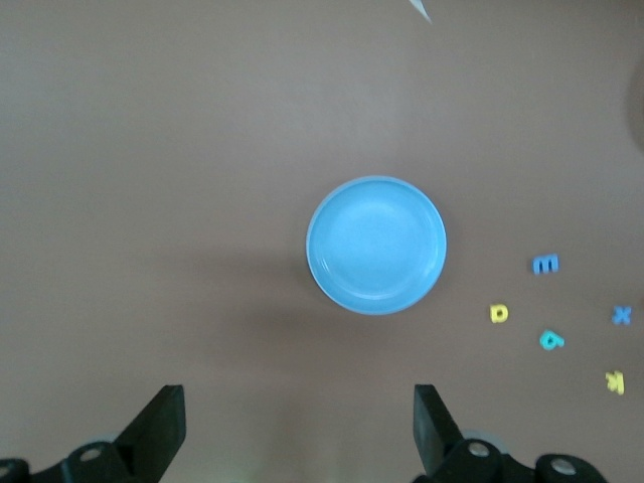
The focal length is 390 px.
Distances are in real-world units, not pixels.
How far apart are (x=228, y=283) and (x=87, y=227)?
22.2 centimetres

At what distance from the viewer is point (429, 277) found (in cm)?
56.5

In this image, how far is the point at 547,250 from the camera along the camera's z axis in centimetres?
57.8

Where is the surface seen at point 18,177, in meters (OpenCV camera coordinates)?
(-0.440, -0.098, 0.554)

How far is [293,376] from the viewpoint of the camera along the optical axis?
0.61 m

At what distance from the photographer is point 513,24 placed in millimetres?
521

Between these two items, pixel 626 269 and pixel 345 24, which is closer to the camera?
pixel 345 24

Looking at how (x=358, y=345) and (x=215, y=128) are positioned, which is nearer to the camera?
(x=215, y=128)

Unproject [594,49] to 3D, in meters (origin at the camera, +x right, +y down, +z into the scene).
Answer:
(0.367, -0.268, 0.527)

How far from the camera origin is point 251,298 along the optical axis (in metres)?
0.59

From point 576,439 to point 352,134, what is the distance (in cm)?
61.0

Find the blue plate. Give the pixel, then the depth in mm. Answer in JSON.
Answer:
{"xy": [376, 245], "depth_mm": 570}

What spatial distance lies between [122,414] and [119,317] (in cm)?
16.3

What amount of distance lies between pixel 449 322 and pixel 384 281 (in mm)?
122

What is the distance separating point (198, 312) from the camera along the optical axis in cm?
59.1

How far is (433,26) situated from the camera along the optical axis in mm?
521

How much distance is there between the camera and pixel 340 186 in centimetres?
55.8
